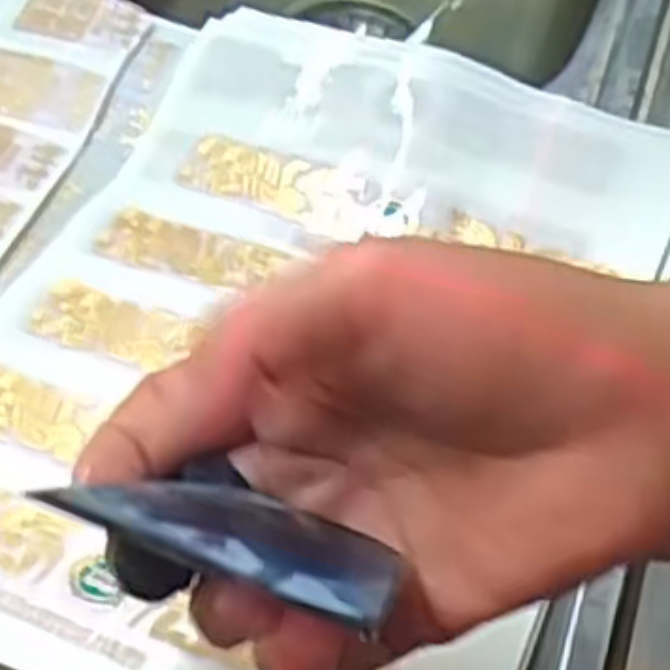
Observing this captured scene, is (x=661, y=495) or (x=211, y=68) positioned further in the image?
(x=211, y=68)

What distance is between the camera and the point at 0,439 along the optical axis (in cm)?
38.6

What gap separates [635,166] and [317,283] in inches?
10.74

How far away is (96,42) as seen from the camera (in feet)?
1.763

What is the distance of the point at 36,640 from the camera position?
321 millimetres

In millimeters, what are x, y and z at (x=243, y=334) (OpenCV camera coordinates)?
(-18, 0, 243)

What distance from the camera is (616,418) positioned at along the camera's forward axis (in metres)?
0.243

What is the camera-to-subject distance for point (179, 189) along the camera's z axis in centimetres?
47.9

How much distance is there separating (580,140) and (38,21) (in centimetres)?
24.0

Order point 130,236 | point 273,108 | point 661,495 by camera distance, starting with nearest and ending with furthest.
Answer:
1. point 661,495
2. point 130,236
3. point 273,108

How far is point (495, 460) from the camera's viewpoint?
0.836ft

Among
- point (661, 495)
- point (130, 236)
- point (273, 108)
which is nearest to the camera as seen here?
point (661, 495)

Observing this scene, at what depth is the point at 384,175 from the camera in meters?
0.486

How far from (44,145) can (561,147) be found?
0.679 feet

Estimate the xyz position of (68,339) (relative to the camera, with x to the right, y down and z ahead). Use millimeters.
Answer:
(-92, 2, 423)

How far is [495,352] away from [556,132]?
271mm

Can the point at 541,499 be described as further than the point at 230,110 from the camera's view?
No

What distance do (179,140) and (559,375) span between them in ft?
0.979

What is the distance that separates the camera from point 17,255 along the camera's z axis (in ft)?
1.515

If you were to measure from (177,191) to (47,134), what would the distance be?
0.070 metres

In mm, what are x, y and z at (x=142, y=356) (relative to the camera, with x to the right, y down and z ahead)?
(-66, 7, 419)

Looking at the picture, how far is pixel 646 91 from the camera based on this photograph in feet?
1.820

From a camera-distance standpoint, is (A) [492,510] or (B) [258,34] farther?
(B) [258,34]
